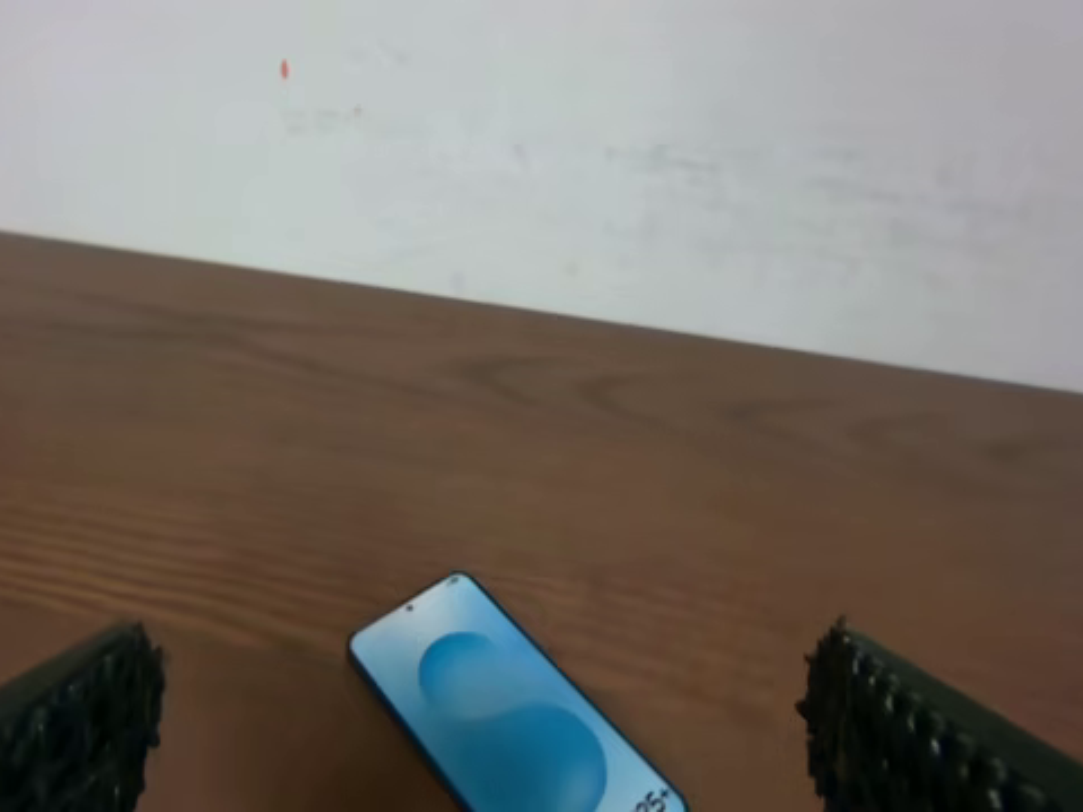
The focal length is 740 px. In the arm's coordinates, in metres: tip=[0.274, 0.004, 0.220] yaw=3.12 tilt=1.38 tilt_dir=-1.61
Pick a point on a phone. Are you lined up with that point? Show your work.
Phone: pixel (526, 754)
Going straight down, the gripper lands: below the picture
Offset right in the picture ≈ 0.042 m
Offset up in the picture ≈ 0.104 m
Picture right, in the arm's axes = (cos(yaw), sin(yaw)) = (cos(3.12), sin(3.12)) = (-1.000, 0.022)
Picture up, in the arm's axes = (-sin(yaw), cos(yaw)) = (-0.022, -1.000)
Move = offset right × picture right + offset up × picture up = 0.042 × (-1.000, 0.022) + 0.104 × (-0.022, -1.000) = (-0.044, -0.103) m
New position = tip + move = (0.274, 0.004) + (-0.044, -0.103) = (0.230, -0.099) m
Distance to move = √((-0.044)² + (-0.103)²) = 0.112 m
Lined up (within 0.02 m)? 0.112 ≥ 0.02, so no
